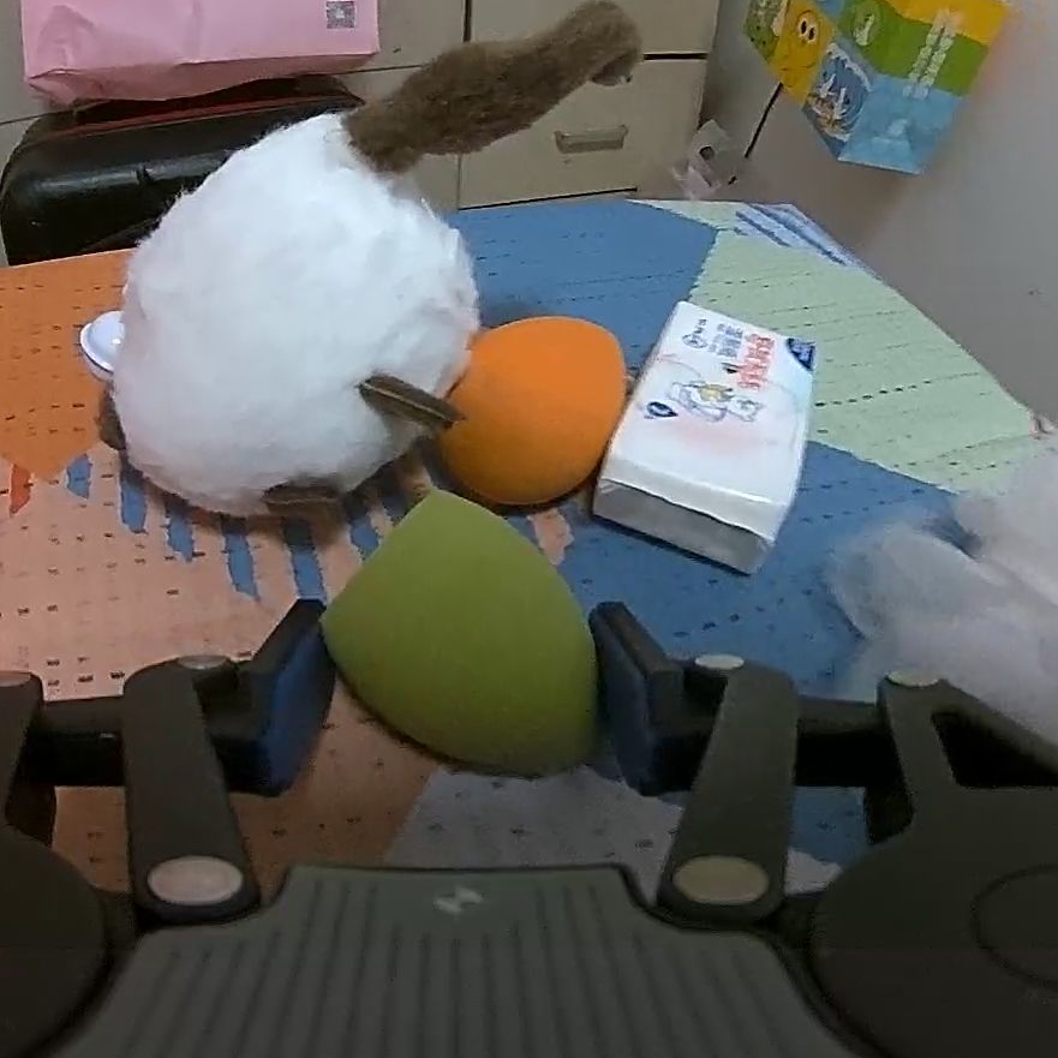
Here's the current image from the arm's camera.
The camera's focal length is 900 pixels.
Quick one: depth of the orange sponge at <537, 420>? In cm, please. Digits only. 19.0
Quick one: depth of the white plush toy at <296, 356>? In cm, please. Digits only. 16.3
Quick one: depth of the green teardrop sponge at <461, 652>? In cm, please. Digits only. 13.5
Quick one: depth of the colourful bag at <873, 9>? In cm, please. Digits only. 64.3
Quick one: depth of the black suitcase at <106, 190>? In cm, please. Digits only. 68.6
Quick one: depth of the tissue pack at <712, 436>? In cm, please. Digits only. 19.4
